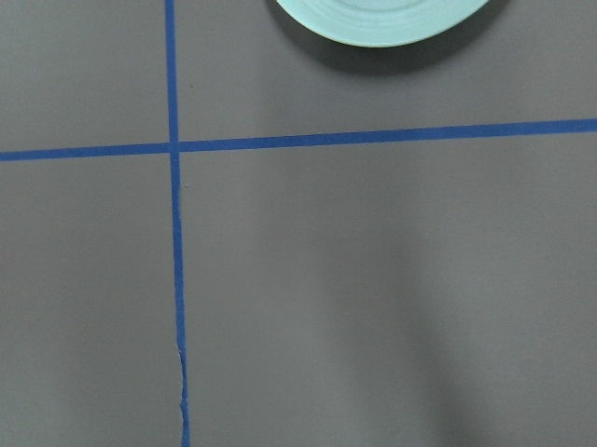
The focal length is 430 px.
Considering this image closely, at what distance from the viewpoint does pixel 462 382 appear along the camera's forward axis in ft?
1.23

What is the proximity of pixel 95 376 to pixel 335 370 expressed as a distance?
26.2 centimetres

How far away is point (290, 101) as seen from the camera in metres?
0.40

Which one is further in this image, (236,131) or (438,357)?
(236,131)

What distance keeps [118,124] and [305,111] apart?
7.64 inches

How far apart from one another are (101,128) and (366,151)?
27.1 cm

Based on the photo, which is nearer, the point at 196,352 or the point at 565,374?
the point at 565,374

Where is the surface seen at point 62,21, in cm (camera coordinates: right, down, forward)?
(-24.6, -20.8, 44.5)

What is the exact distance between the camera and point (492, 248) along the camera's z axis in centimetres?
36.3

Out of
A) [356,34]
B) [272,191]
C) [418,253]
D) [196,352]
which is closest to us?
[356,34]

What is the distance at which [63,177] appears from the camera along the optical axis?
0.46 meters

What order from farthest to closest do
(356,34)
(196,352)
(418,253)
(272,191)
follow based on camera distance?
1. (196,352)
2. (272,191)
3. (418,253)
4. (356,34)

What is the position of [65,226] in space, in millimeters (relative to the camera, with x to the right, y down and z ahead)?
(-249, 5, 460)

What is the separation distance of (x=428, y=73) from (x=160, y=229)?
291 millimetres

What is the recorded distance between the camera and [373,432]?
397 mm

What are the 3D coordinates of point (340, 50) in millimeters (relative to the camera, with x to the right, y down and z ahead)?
(37, -152, 382)

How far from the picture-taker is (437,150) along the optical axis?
36.8 cm

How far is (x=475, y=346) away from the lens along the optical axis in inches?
14.63

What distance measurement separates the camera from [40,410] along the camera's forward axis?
0.48 meters

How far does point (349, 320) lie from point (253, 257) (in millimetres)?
108

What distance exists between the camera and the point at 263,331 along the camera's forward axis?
41.6cm

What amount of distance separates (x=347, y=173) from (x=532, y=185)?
0.500 feet

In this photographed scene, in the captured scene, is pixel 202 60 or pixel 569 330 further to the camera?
pixel 202 60
